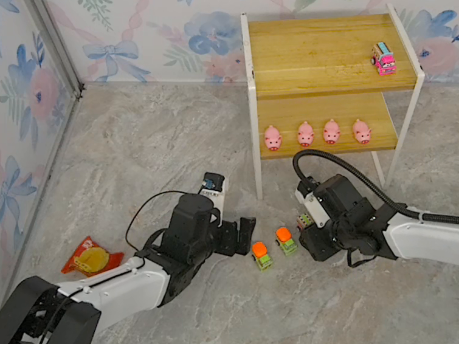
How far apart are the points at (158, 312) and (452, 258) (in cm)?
55.1
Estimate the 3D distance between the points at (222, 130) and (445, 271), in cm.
59.1
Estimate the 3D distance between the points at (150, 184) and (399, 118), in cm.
63.7
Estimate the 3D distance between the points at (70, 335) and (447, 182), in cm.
85.5
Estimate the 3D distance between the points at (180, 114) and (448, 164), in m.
0.669
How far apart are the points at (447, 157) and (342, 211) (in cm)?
46.7
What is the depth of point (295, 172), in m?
0.810
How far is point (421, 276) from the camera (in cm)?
90.4
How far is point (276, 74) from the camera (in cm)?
78.9
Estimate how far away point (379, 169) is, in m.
1.058
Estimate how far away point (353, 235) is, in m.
0.715
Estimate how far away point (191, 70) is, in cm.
123.0
